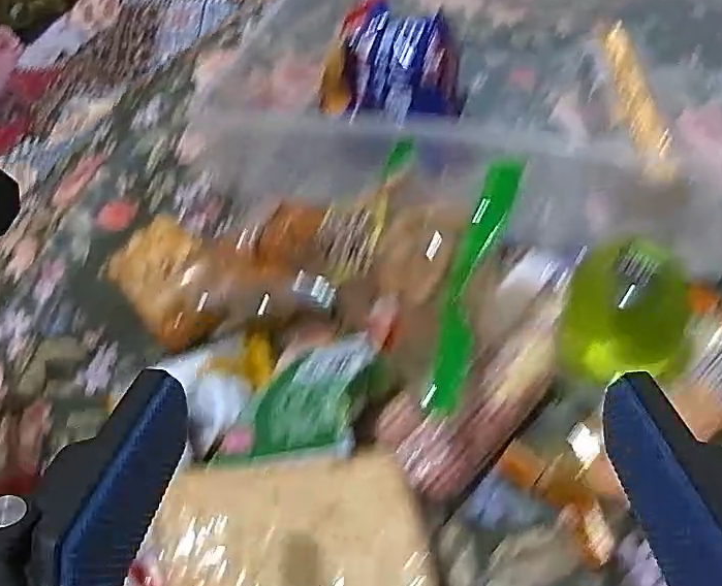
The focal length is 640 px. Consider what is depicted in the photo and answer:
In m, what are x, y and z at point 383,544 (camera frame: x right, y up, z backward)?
(0.006, -0.072, -0.172)

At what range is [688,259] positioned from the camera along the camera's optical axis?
9.32 inches

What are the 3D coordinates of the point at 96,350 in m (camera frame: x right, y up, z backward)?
(-0.139, -0.032, -0.316)

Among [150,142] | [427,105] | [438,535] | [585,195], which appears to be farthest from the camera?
[150,142]

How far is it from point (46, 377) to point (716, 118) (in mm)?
376

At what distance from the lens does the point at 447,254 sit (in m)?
0.196

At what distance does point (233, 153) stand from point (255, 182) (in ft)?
0.071

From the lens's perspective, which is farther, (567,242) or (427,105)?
(427,105)

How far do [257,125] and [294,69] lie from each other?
0.087m

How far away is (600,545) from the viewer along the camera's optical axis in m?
0.186

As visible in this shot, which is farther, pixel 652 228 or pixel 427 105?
pixel 427 105

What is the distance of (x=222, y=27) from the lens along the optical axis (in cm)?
46.9

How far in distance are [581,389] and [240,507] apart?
12.8 cm

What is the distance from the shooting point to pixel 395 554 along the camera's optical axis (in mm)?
171

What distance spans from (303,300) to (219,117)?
0.323 ft

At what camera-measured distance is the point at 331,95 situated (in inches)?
12.53

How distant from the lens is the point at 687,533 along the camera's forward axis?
77 millimetres

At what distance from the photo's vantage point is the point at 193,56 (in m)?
0.447

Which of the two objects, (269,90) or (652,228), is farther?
(269,90)

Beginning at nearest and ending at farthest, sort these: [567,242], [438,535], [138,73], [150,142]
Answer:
[438,535] → [567,242] → [150,142] → [138,73]

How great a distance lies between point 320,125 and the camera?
25.6cm

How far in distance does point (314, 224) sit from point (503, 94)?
6.15 inches

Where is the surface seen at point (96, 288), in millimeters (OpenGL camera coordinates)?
(-154, 0, -352)
